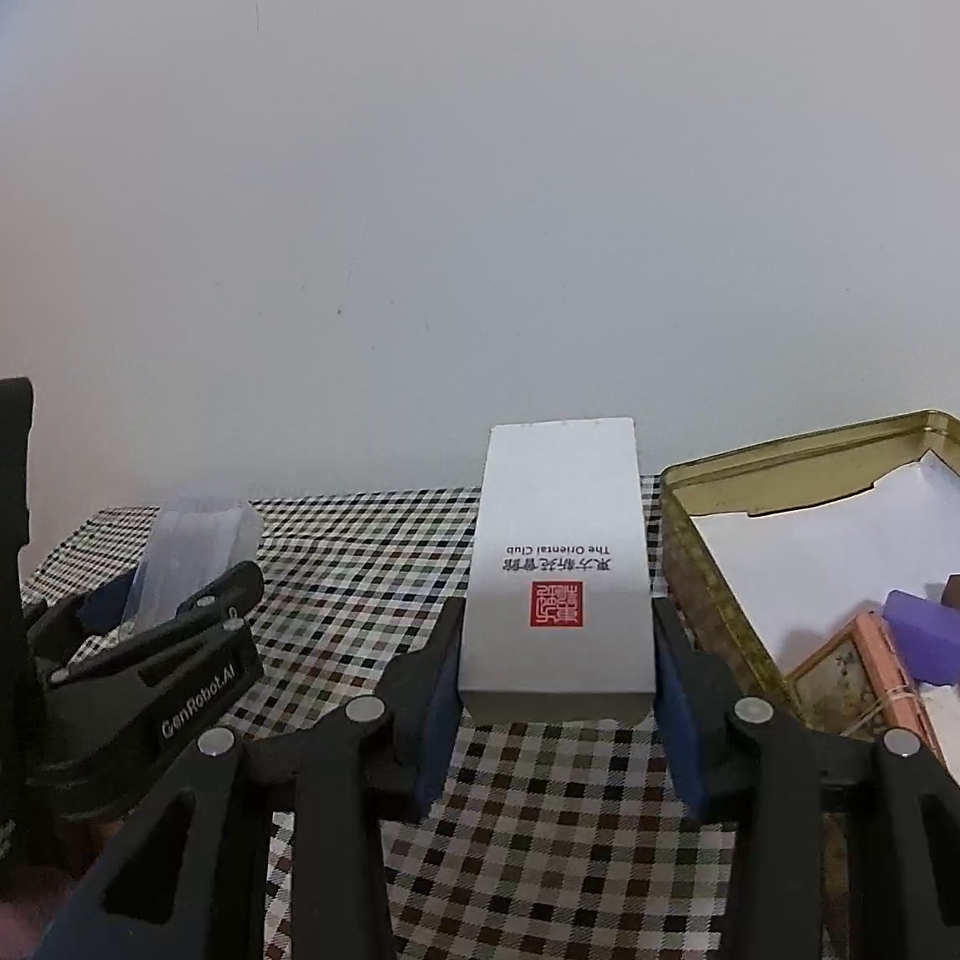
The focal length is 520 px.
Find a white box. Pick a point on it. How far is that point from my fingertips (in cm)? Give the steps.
Where the fingertips would meet: at (553, 614), depth ≈ 12.9 cm
White box: at (559, 636), depth ≈ 10.5 cm
Ahead = object depth - fingertip depth = 10.5 - 12.9 = -2.4 cm
Right of the fingertips ≈ 0.1 cm
Down from the fingertips ≈ -0.2 cm
Straight-line distance = √(ahead² + right² + down²) = √((-2.4)² + 0.1² + (-0.2)²) = 2.4 cm
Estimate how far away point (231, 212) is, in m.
0.274
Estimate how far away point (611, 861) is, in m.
0.130
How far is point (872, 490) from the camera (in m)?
0.257
